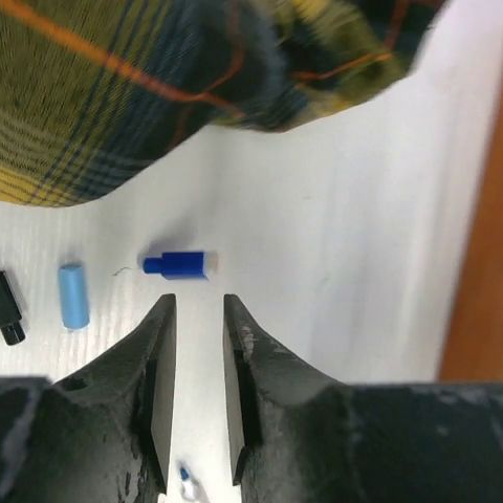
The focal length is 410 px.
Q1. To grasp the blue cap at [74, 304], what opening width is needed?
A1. 0.5 inches.

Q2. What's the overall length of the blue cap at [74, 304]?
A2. 1.3 inches.

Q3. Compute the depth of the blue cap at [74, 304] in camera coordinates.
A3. 7.9 inches.

